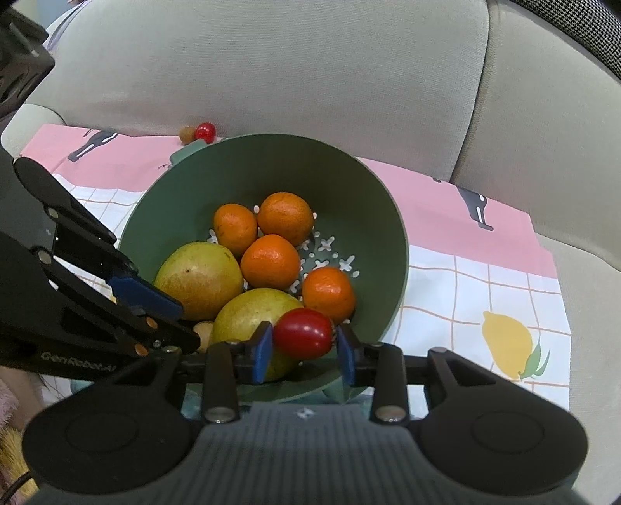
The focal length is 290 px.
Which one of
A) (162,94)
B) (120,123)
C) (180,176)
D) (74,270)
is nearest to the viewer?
(180,176)

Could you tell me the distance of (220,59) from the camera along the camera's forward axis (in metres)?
0.294

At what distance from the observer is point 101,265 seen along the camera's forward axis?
0.447ft

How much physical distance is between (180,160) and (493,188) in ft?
1.180

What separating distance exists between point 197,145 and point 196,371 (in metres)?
0.190

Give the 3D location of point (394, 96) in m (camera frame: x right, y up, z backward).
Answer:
(0.100, 0.189, -0.285)

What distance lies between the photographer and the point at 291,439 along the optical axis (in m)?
0.050

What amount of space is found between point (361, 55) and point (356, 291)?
0.259 meters

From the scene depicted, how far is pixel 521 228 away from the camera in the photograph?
286 millimetres

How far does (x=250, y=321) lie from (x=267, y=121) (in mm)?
269

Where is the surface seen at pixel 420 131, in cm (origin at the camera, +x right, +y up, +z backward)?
(13.4, 15.5, -30.2)

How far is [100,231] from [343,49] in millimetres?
302

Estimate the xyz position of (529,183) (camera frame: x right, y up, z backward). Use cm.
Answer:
(29.3, 10.4, -29.2)

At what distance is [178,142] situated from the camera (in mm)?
357

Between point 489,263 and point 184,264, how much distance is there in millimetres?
270

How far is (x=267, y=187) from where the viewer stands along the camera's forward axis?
251 mm

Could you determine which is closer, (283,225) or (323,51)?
(283,225)

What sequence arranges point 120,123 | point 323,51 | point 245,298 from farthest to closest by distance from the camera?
1. point 120,123
2. point 323,51
3. point 245,298

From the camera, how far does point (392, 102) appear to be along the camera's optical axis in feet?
0.950

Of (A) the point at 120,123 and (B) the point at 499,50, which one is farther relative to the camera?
(A) the point at 120,123

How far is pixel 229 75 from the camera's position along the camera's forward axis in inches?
12.06

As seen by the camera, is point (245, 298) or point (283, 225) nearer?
point (245, 298)

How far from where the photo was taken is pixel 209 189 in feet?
0.767
